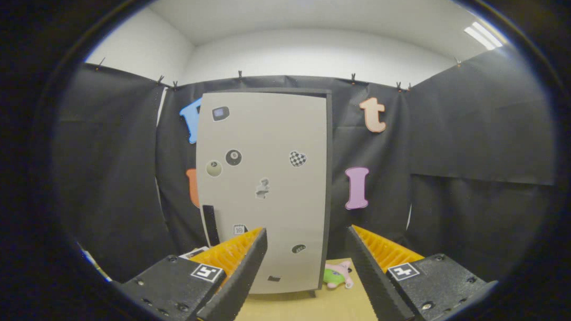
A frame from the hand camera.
What distance is the shoe cabinet near (265, 182) from the camera at? Give it in mm. Answer in a sentence. The distance from the camera to the shoe cabinet near (265, 182) is 474 mm.
I want to know how far the surface at (226, 152) is from the camera. Give it in mm. Answer in a sentence. From the lens, the surface at (226, 152) is about 469 mm away.
Next: the surface at (271, 153) or the surface at (399, 228), which is closer to the camera? Answer in a sentence. Of the surface at (271, 153) and the surface at (399, 228), the shallower in depth is the surface at (271, 153).
Tell me the distance between the camera and the surface at (273, 84). Give it in mm. Answer in a sentence. In camera coordinates, the surface at (273, 84) has a depth of 1038 mm.
closer one? the surface at (436, 209) / the surface at (312, 38)
Answer in a sentence. Of the two, the surface at (436, 209) and the surface at (312, 38), the one nearest the camera is the surface at (436, 209).
How far away does the surface at (293, 195) sit from the point where this was shot? Give it in mm. Answer in a sentence. The camera is separated from the surface at (293, 195) by 477 mm.
distance from the shoe cabinet near (265, 182) to the surface at (312, 38)? Give it in mm. Answer in a sentence. The segment joining the shoe cabinet near (265, 182) and the surface at (312, 38) has a length of 1437 mm.
